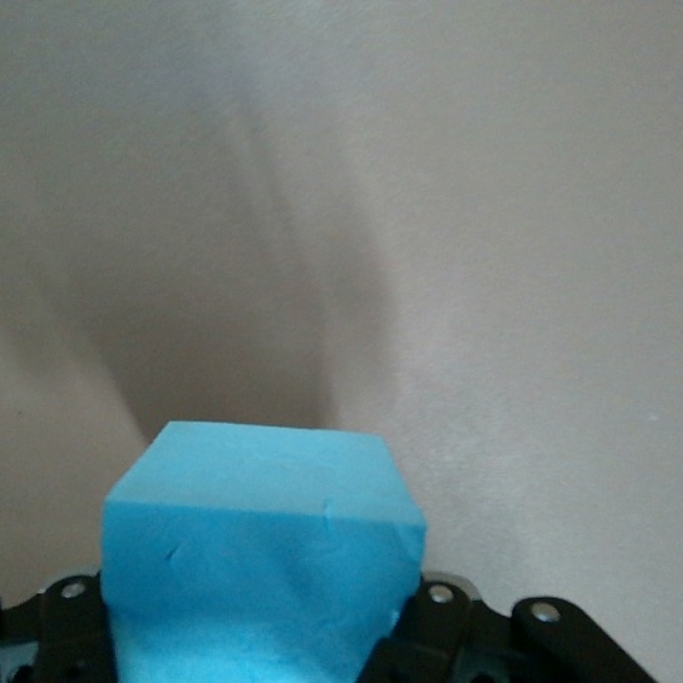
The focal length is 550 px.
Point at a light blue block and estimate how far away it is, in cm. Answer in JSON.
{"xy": [263, 547], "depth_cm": 10.3}
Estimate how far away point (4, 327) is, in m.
0.20
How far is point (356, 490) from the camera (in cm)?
11.6
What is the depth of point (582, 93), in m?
0.18
